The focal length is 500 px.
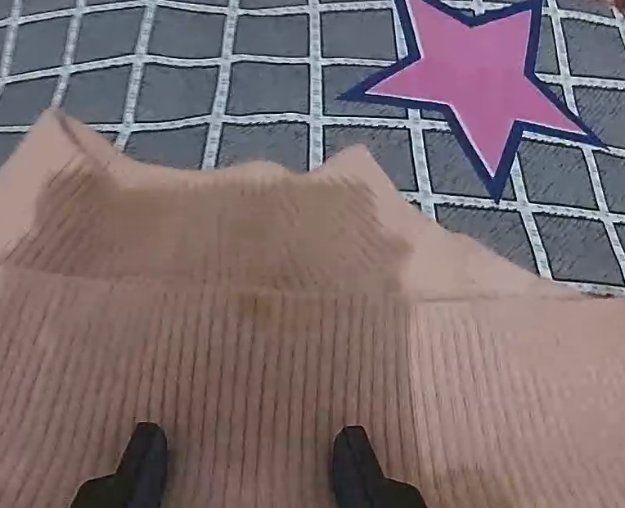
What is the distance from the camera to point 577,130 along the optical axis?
0.699 feet

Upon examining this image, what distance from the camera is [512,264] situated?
0.16 m

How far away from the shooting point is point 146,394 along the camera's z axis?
11.8 centimetres

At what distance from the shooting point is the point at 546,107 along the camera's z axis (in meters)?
0.22

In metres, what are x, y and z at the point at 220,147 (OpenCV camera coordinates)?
(-0.036, -0.043, 0.200)

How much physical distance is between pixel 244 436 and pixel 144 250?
68mm

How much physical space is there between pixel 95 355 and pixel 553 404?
0.13 metres

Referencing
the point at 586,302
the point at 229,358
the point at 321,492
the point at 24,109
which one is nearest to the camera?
the point at 321,492

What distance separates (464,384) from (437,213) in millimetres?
76

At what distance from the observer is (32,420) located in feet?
0.35

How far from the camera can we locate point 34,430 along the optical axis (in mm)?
106

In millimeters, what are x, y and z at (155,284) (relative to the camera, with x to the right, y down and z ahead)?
(-45, 9, 142)

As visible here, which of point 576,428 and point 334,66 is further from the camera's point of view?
point 334,66

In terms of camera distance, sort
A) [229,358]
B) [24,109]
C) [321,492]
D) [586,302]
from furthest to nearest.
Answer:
[24,109]
[586,302]
[229,358]
[321,492]

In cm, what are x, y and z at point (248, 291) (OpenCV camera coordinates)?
(-1.8, 1.1, 14.3)

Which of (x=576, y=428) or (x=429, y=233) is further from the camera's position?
(x=429, y=233)

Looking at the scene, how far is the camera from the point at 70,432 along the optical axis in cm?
10.8

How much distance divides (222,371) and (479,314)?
0.253 feet

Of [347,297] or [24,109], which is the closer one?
[347,297]

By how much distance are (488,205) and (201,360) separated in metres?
0.13

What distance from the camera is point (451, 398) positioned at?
0.412ft

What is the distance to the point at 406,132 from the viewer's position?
20.7 centimetres
